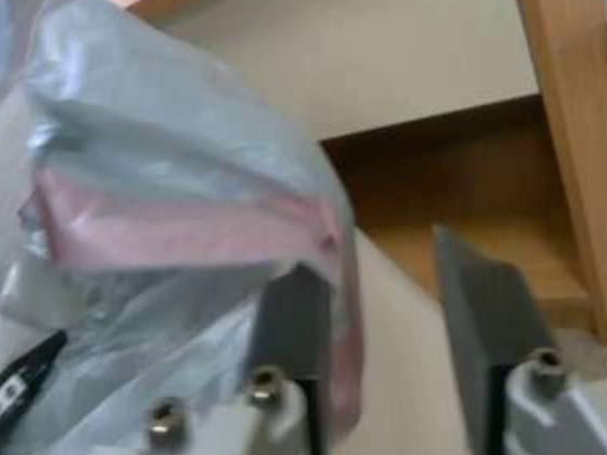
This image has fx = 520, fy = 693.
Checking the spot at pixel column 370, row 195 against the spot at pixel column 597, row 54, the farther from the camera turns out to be the spot at pixel column 370, row 195.
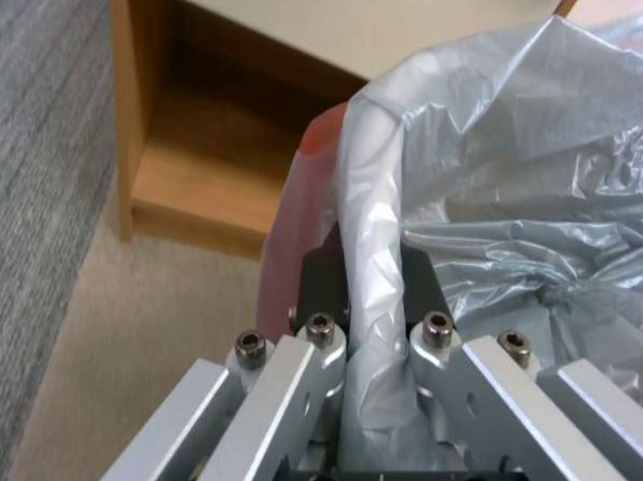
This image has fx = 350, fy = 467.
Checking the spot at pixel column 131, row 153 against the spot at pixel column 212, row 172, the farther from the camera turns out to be the spot at pixel column 212, row 172.
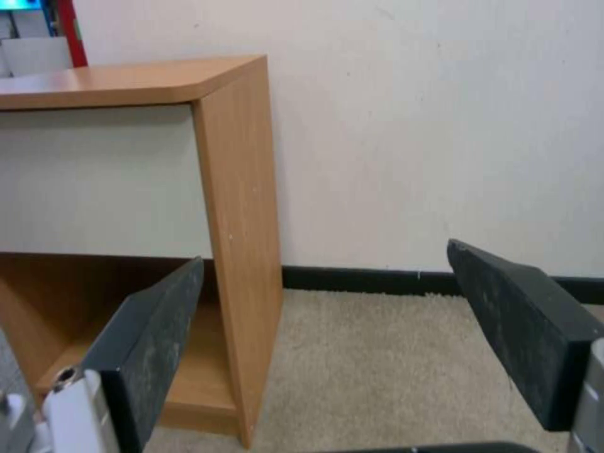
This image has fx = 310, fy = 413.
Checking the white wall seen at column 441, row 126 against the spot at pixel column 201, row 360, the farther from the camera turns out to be the white wall seen at column 441, row 126.
